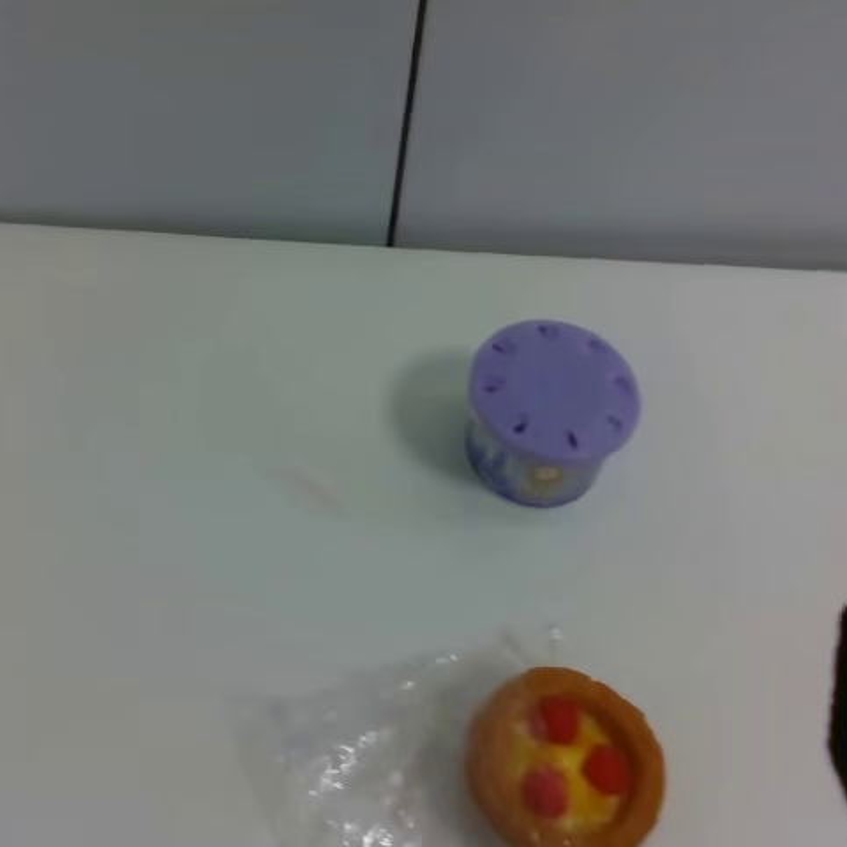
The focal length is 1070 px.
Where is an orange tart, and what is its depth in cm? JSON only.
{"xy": [563, 754], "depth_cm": 40.0}
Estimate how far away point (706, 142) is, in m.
0.571
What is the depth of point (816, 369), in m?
0.589
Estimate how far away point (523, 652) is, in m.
0.459
